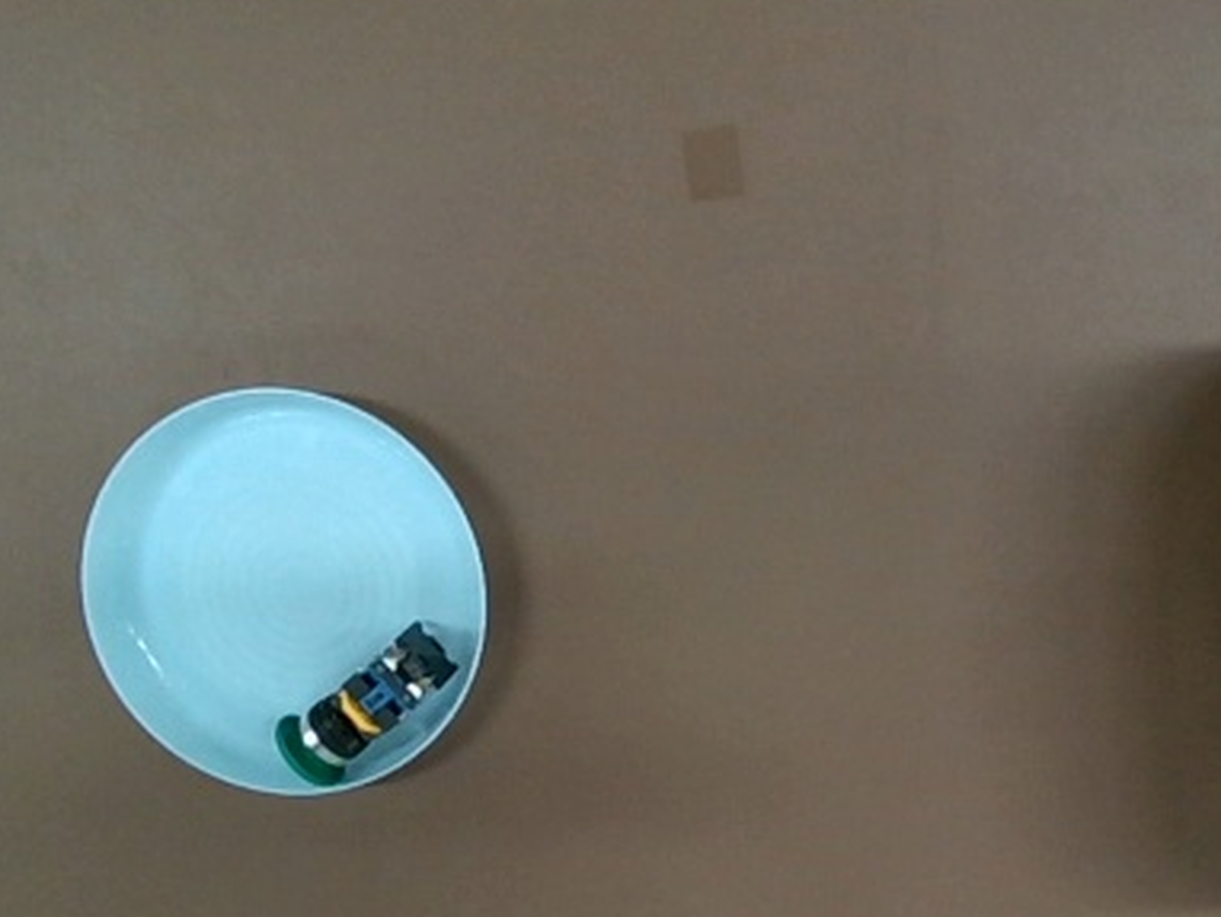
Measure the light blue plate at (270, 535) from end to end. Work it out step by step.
Physical size: about 18.3 cm
Edges: (284, 391), (284, 793)
Apparent size = 793 - 391 = 402 px
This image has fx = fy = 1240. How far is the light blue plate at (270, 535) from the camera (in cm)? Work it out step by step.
Depth = focal length * physical size / apparent size = 1240 * 18.3 / 402 = 56.4 cm
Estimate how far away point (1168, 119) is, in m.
0.514
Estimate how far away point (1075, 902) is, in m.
0.575
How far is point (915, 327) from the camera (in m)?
0.534
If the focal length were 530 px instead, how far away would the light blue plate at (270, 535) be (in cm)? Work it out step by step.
Depth = focal length * physical size / apparent size = 530 * 18.3 / 402 = 24.1 cm
